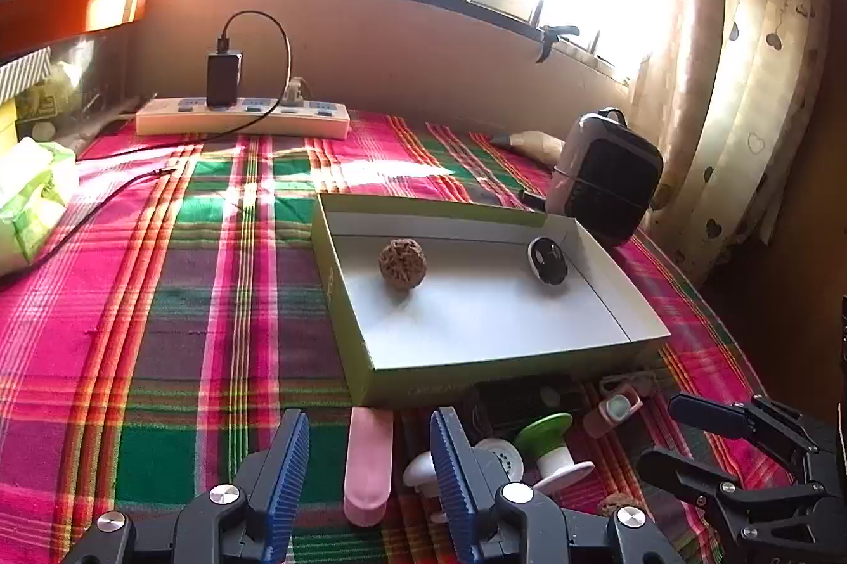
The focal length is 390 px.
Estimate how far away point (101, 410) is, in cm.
15.1
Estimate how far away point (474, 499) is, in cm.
7.6
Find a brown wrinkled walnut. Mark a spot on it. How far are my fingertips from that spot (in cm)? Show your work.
Where the fingertips would meet: at (367, 421), depth ≈ 13.1 cm
Brown wrinkled walnut: at (400, 259), depth ≈ 23.4 cm
Forward = object depth − fingertip depth = 23.4 − 13.1 = 10.3 cm
Right of the fingertips ≈ 2.0 cm
Down from the fingertips ≈ -7.1 cm
Total distance = √(forward² + right² + down²) = √(10.3² + 2.0² + (-7.1)²) = 12.7 cm
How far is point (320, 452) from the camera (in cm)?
16.5
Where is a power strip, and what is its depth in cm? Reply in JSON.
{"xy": [165, 116], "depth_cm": 35.6}
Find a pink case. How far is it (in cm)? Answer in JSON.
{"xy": [369, 448], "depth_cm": 14.7}
